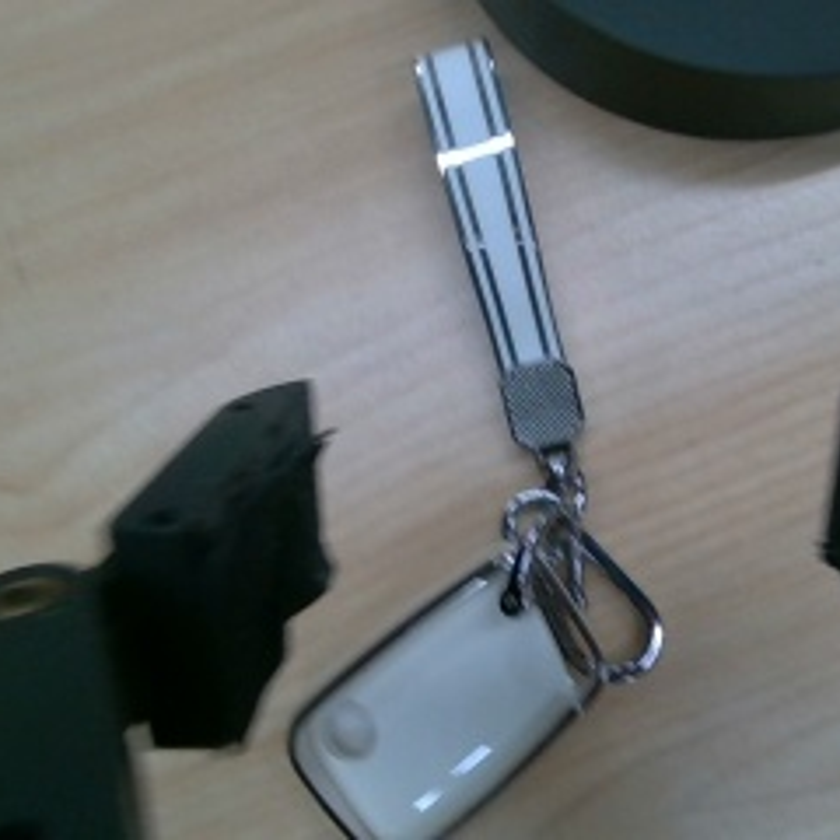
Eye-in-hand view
the striped grey strap max extent: 87 mm
the striped grey strap width, estimated: 15 mm
the striped grey strap z-depth: 155 mm
